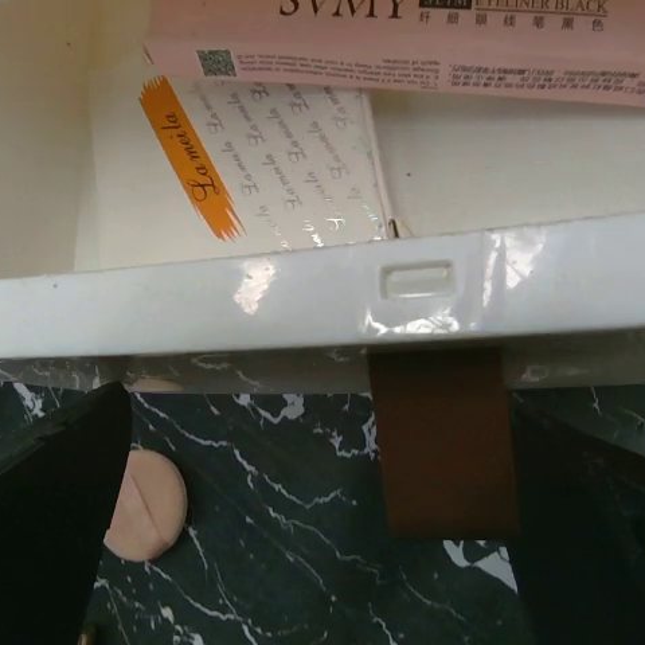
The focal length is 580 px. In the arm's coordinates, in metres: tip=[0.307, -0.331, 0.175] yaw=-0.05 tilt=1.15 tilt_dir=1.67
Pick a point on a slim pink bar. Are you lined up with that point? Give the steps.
Slim pink bar: at (452, 54)
Spot straight below the gripper: (304, 397)
Error right in the picture ≈ 0.042 m
Error up in the picture ≈ 0.092 m
Picture right, in the arm's axes = (cos(yaw), sin(yaw)) = (cos(-0.05), sin(-0.05)) = (0.999, -0.050)
Picture up, in the arm's axes = (-sin(yaw), cos(yaw)) = (0.050, 0.999)
Move = error right × picture right + error up × picture up = 0.042 × (0.999, -0.050) + 0.092 × (0.050, 0.999) = (0.047, 0.090) m
Target = tip + move = (0.307, -0.331) + (0.047, 0.090) = (0.354, -0.241) m
Distance to move = √(0.047² + 0.090²) = 0.102 m
Lined up (within 0.02 m)? 0.102 ≥ 0.02, so no
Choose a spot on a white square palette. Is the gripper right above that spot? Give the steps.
White square palette: at (272, 161)
Spot straight below the gripper: (304, 397)
Error right in the picture ≈ -0.016 m
Error up in the picture ≈ 0.076 m
Picture right, in the arm's axes = (cos(yaw), sin(yaw)) = (cos(-0.05), sin(-0.05)) = (0.999, -0.050)
Picture up, in the arm's axes = (-sin(yaw), cos(yaw)) = (0.050, 0.999)
Move = error right × picture right + error up × picture up = -0.016 × (0.999, -0.050) + 0.076 × (0.050, 0.999) = (-0.012, 0.077) m
Target = tip + move = (0.307, -0.331) + (-0.012, 0.077) = (0.295, -0.254) m
Distance to move = √((-0.012)² + 0.077²) = 0.078 m
Lined up (within 0.02 m)? 0.078 ≥ 0.02, so no
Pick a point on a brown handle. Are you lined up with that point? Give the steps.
Brown handle: at (442, 437)
Spot straight below the gripper: (304, 397)
Error right in the picture ≈ 0.037 m
Error up in the picture ≈ -0.011 m
Picture right, in the arm's axes = (cos(yaw), sin(yaw)) = (cos(-0.05), sin(-0.05)) = (0.999, -0.050)
Picture up, in the arm's axes = (-sin(yaw), cos(yaw)) = (0.050, 0.999)
Move = error right × picture right + error up × picture up = 0.037 × (0.999, -0.050) + (-0.011) × (0.050, 0.999) = (0.036, -0.013) m
Target = tip + move = (0.307, -0.331) + (0.036, -0.013) = (0.343, -0.344) m
Distance to move = √(0.036² + (-0.013)²) = 0.038 m
Lined up (within 0.02 m)? 0.038 ≥ 0.02, so no
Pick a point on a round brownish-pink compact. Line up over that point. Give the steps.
Round brownish-pink compact: at (147, 504)
Spot straight below the gripper: (304, 397)
Error right in the picture ≈ -0.142 m
Error up in the picture ≈ -0.035 m
Picture right, in the arm's axes = (cos(yaw), sin(yaw)) = (cos(-0.05), sin(-0.05)) = (0.999, -0.050)
Picture up, in the arm's axes = (-sin(yaw), cos(yaw)) = (0.050, 0.999)
Move = error right × picture right + error up × picture up = -0.142 × (0.999, -0.050) + (-0.035) × (0.050, 0.999) = (-0.144, -0.028) m
Target = tip + move = (0.307, -0.331) + (-0.144, -0.028) = (0.163, -0.359) m
Distance to move = √((-0.144)² + (-0.028)²) = 0.147 m
Already lined up (within 0.02 m)? 0.147 ≥ 0.02, so no
